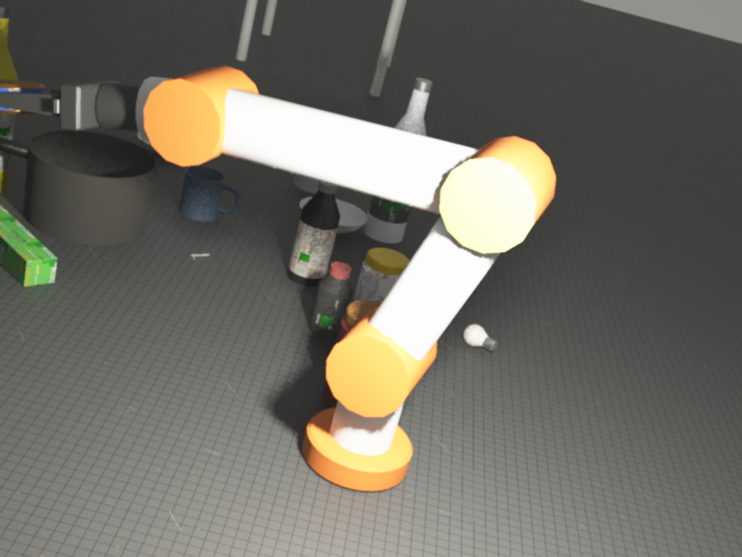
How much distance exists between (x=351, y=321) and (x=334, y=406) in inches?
4.72

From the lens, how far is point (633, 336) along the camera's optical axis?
181.5 cm

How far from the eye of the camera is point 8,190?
1727 mm

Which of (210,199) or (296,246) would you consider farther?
(210,199)

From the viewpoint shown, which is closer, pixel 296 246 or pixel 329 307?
pixel 329 307

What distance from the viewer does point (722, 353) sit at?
72.61 inches

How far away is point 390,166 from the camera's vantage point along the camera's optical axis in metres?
1.11

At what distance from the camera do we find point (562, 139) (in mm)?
2923

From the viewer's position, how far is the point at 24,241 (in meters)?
1.49

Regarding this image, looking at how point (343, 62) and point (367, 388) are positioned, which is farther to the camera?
point (343, 62)

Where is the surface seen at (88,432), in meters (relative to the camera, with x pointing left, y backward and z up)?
(0.324, -1.194, -0.176)

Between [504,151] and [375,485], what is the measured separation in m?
0.42

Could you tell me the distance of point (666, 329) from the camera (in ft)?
6.17

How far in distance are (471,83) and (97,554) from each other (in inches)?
98.41

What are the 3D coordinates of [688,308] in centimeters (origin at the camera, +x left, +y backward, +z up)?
(-61.0, -199.7, -5.8)

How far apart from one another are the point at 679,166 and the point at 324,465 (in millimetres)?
2061

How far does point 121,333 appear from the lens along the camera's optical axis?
140.6cm
